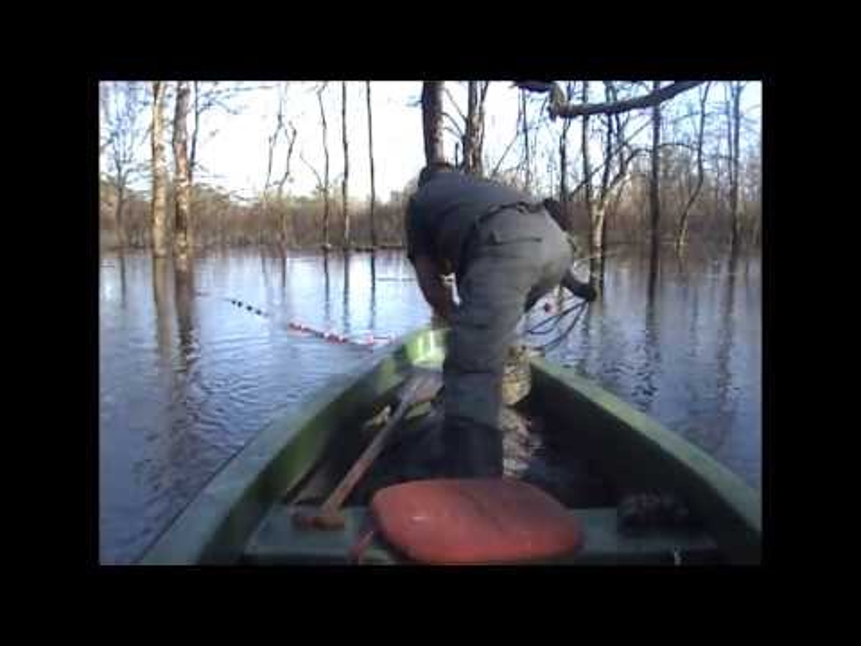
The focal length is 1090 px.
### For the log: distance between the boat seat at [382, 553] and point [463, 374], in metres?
The distance is about 0.442 metres.

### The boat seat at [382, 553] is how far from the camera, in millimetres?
Maybe 1840 millimetres.

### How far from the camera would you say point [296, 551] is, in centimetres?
The camera is 184.8 centimetres from point [296, 551].

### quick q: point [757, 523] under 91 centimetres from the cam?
No.

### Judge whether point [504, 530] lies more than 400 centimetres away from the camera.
No.

